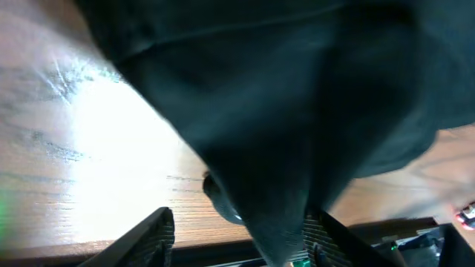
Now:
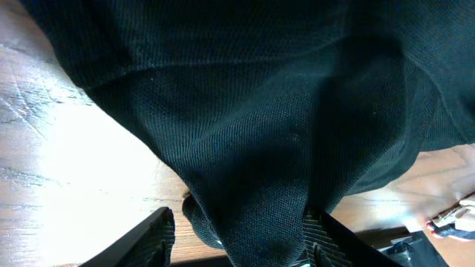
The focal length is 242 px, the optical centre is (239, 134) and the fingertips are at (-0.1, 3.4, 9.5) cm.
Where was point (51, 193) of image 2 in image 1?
[85, 168]
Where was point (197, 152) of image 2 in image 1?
[214, 131]
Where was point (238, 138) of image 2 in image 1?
[250, 116]
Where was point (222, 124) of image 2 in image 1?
[236, 98]
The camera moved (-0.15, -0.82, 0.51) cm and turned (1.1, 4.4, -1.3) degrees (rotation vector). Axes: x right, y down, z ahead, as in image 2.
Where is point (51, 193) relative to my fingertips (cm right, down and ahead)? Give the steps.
Same point in image 1: (85, 168)
Lens distortion: small
With the camera's turn undone = (85, 168) rotated by (-1.1, -4.4, 1.3) degrees = (56, 171)
Shift in y = 171 - 193 = -22 px
Pixels from centre = 171 - 134 = 37 px
Depth = (focal length * move down - pixels from centre * move ahead) / shift = (242 * (-0.82) - 37 * 0.51) / (-22) = (-198.44 - 18.87) / (-22) = -217.31 / (-22) = 9.9 cm
Right of the camera = (x - centre x) * depth / focal length = (51 - 239) * 9.9 / 242 = -7.7 cm
Down from the camera = (y - centre y) * depth / focal length = (193 - 134) * 9.9 / 242 = 2.4 cm
Offset = (right, down, depth) - fingertips = (-7.7, 2.4, 9.9) - (-0.1, 3.4, 9.5) = (-7.6, -1.0, 0.4) cm
Is that point where the fingertips would close? no
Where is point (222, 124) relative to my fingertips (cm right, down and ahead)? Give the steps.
Same point in image 1: (236, 98)
Lens distortion: small
With the camera's turn undone = (236, 98) rotated by (-1.1, -4.4, 1.3) degrees = (218, 102)
Shift in y = 102 - 124 = -22 px
Pixels from centre = 102 - 134 = -32 px
Depth = (focal length * move down - pixels from centre * move ahead) / shift = (242 * (-0.82) - (-32) * 0.51) / (-22) = (-198.44 - (-16.32)) / (-22) = -182.12 / (-22) = 8.3 cm
Right of the camera = (x - centre x) * depth / focal length = (222 - 239) * 8.3 / 242 = -0.6 cm
Down from the camera = (y - centre y) * depth / focal length = (124 - 134) * 8.3 / 242 = -0.3 cm
Offset = (right, down, depth) - fingertips = (-0.6, -0.3, 8.3) - (-0.1, 3.4, 9.5) = (-0.5, -3.7, -1.2) cm
Is that point where the fingertips would close? no
